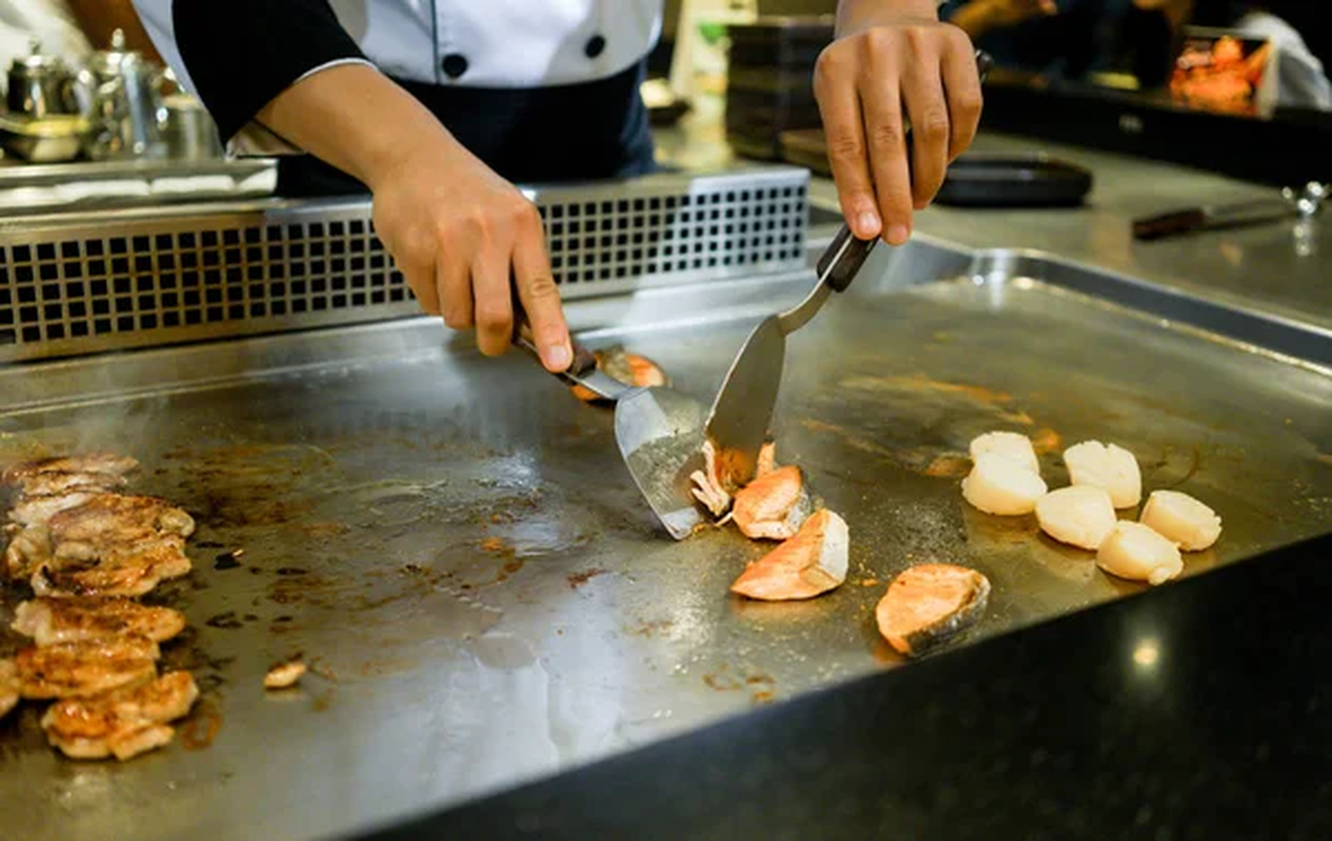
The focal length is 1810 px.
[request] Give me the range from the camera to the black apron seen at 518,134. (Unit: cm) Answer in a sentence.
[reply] In this image, the depth of the black apron seen at 518,134 is roughly 126.1 cm.
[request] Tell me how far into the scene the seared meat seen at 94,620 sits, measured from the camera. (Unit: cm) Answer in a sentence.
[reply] The z-distance from the camera to the seared meat seen at 94,620 is 79.6 cm.
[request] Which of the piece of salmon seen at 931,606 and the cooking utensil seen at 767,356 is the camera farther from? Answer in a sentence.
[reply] Between the piece of salmon seen at 931,606 and the cooking utensil seen at 767,356, the greater distance from the camera belongs to the cooking utensil.
